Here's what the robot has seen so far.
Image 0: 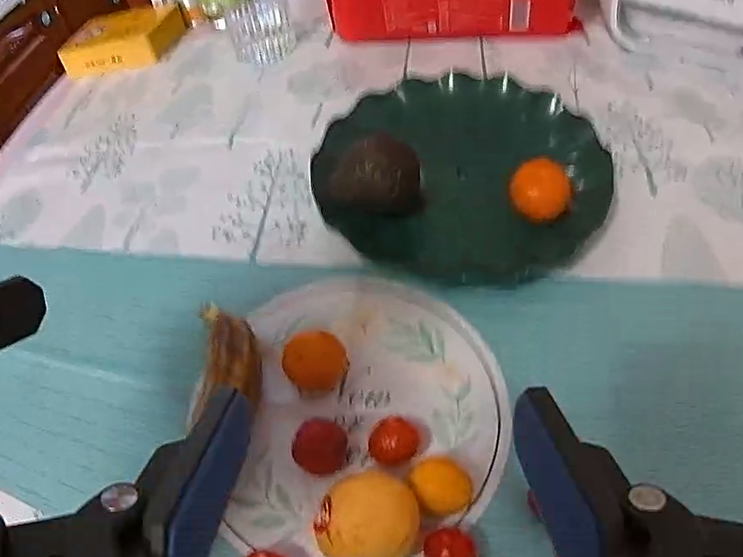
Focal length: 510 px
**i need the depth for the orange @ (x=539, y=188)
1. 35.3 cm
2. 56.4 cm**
1

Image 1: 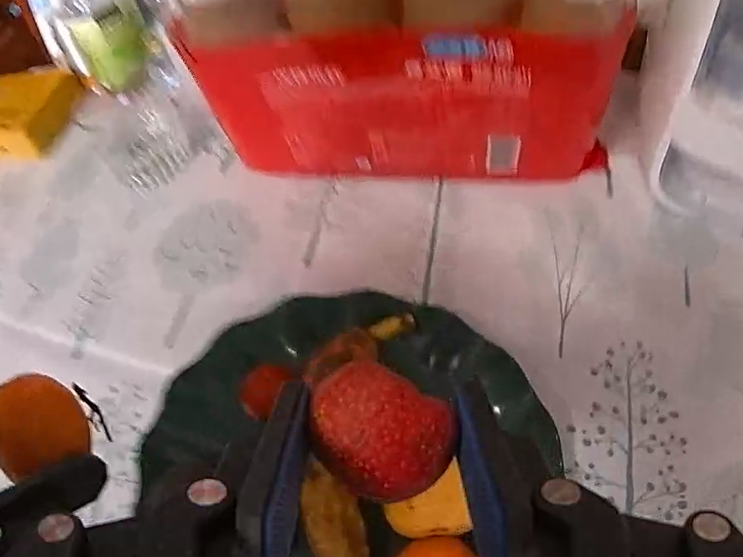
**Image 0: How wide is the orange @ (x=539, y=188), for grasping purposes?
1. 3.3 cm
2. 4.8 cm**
2

